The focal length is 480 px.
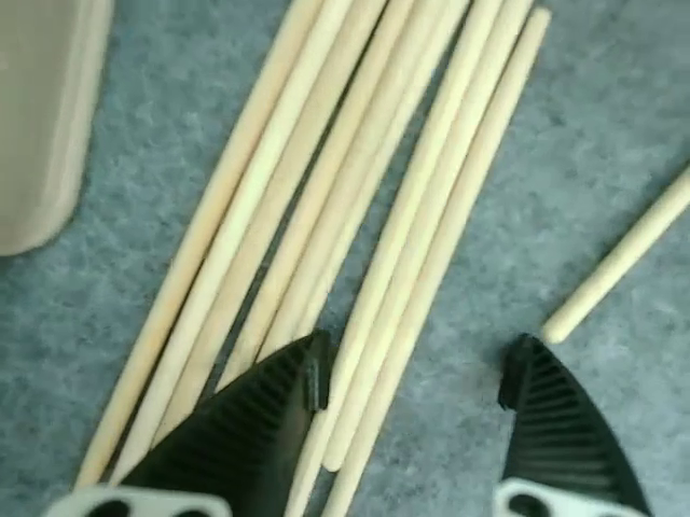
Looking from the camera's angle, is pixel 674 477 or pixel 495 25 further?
pixel 674 477

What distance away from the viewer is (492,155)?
4.40 inches

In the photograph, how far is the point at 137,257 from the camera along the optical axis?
0.384ft

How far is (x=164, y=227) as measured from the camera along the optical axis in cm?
11.5

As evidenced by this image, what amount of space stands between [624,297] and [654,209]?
23 mm

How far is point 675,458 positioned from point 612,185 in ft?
0.27

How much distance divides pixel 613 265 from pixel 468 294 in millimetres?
35

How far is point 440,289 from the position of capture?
0.12 metres

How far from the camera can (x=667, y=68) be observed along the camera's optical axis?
10.8 cm

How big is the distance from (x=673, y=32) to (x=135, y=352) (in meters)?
0.14

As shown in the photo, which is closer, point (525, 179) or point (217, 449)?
point (217, 449)

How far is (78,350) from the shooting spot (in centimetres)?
12.3

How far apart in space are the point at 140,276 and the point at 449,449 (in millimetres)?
93

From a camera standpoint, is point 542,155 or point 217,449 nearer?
point 217,449

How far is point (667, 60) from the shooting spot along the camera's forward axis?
108mm

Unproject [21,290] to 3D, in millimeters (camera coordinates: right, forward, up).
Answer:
(-81, 117, -8)

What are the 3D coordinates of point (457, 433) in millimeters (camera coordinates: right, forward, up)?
(27, 132, -47)

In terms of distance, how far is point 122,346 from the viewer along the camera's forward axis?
12.3 cm

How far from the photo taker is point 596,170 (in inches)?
4.50

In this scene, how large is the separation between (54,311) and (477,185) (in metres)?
0.11

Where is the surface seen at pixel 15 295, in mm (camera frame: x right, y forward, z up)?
(-83, 118, -9)
